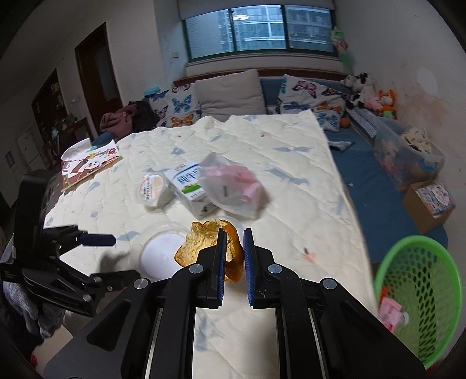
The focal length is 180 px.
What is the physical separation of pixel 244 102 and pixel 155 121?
92.4cm

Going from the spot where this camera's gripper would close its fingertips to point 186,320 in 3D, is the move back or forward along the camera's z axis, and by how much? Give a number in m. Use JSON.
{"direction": "back", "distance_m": 0.083}

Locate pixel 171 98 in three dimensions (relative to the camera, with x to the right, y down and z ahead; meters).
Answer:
(-0.633, -0.889, 1.544)

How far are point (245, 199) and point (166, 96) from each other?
5.773ft

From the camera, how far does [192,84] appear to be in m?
1.501

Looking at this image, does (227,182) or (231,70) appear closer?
(227,182)

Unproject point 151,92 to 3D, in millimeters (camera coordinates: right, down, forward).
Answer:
(-955, -1103, 1692)

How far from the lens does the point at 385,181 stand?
0.682 meters

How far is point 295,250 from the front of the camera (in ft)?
0.684

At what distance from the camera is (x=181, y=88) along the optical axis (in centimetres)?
151.6

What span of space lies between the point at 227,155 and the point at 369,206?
629 mm

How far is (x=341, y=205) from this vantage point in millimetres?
248

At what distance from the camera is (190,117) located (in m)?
1.576

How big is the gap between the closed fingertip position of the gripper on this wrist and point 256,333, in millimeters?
113

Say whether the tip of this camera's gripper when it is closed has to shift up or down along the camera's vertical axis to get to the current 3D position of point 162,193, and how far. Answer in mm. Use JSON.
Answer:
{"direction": "up", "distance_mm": 28}

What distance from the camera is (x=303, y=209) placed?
0.259 m

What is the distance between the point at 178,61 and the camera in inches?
71.81

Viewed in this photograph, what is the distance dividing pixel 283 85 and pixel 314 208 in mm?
1449

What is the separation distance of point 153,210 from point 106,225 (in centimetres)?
11.1

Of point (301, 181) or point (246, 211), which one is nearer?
point (246, 211)

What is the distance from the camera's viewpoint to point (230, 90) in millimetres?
1405

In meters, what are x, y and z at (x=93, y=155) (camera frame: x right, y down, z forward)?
(-0.554, -0.129, 0.530)

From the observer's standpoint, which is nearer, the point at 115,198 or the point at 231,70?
the point at 115,198

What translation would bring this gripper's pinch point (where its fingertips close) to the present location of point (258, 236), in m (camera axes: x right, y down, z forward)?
(0.031, 0.028, 0.106)

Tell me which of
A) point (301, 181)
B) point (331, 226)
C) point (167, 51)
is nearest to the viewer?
point (331, 226)

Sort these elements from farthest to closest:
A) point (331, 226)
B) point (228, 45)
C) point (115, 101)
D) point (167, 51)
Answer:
point (115, 101) → point (228, 45) → point (167, 51) → point (331, 226)

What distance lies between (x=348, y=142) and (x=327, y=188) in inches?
39.36
